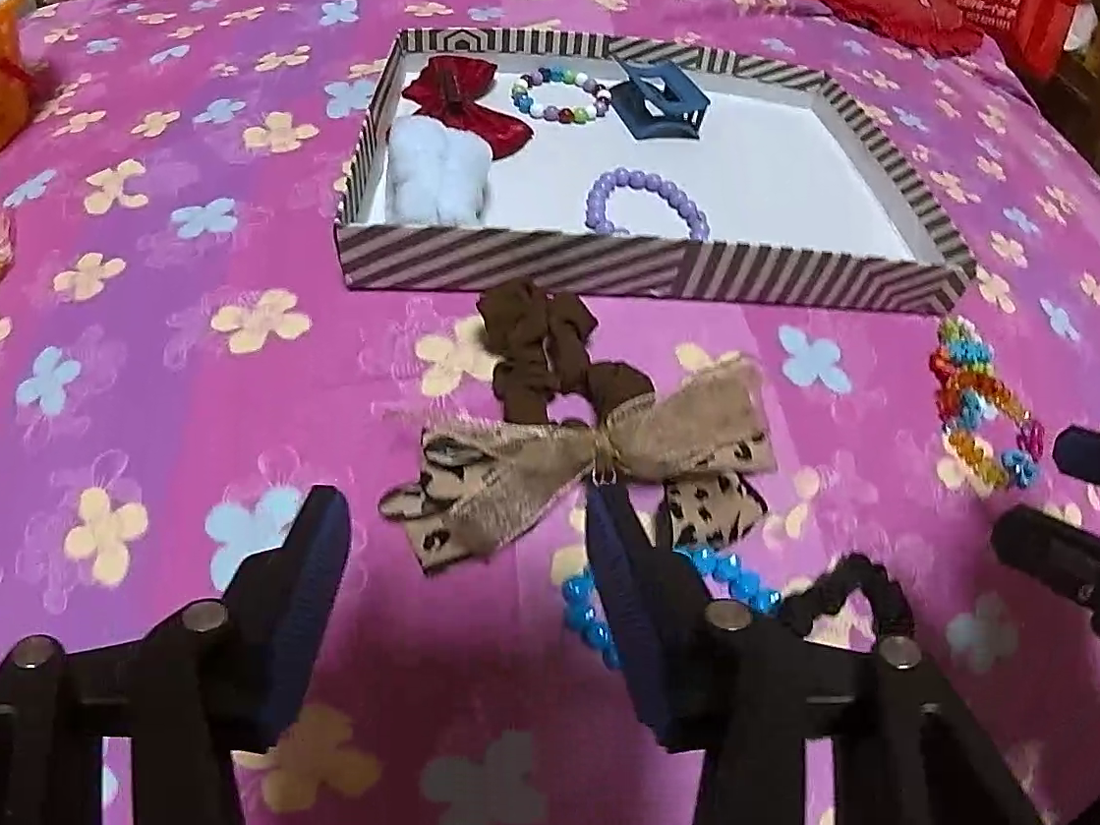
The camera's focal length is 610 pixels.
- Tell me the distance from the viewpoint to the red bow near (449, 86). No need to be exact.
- about 0.35 m
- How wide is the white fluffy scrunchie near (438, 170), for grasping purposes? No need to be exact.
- about 0.04 m
